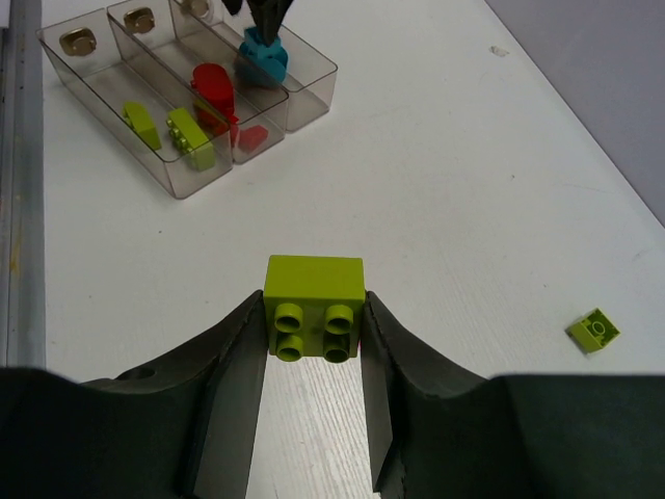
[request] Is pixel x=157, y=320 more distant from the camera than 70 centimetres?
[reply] No
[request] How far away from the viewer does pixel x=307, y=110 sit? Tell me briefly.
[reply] About 48.6 centimetres.
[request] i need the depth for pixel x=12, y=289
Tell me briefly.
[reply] Around 35.8 centimetres.
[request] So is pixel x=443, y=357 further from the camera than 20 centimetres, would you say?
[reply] No
